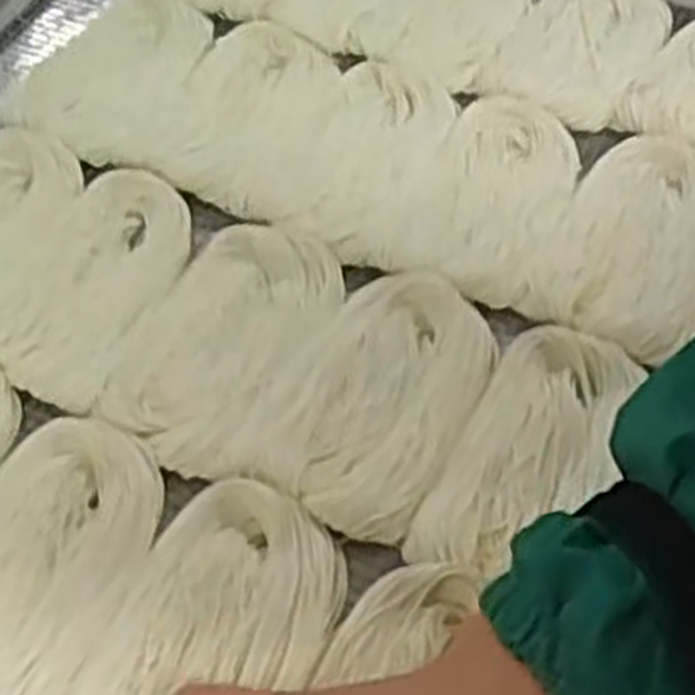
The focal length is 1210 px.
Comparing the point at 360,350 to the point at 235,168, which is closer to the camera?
the point at 360,350

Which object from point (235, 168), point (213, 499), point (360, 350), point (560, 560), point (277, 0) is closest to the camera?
point (560, 560)

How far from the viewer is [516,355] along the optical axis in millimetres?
567

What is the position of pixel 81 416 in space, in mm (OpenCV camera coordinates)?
(-123, 32, 553)

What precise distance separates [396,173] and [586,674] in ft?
1.118

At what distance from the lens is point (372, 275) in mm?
613

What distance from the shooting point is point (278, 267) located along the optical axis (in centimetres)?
60.6

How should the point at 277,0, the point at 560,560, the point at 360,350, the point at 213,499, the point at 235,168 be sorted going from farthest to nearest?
the point at 277,0
the point at 235,168
the point at 360,350
the point at 213,499
the point at 560,560

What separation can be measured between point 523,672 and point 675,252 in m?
0.283

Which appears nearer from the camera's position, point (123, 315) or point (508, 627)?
point (508, 627)

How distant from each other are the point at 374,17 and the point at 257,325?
0.251 meters

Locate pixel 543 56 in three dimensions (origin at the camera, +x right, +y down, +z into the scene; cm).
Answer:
(11.6, -17.3, 71.6)

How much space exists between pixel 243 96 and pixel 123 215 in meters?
0.110

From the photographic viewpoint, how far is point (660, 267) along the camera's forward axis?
592mm

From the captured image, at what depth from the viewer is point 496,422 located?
54.7 centimetres

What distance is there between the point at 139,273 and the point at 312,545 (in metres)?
0.181

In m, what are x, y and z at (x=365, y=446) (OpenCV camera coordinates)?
(0.008, 0.044, 0.537)

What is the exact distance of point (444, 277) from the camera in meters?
0.589

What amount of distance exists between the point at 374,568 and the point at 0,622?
156 millimetres

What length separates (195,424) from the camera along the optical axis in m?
0.544

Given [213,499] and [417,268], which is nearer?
[213,499]

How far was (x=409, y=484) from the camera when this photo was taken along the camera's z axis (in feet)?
1.724

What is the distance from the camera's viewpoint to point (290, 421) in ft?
1.787
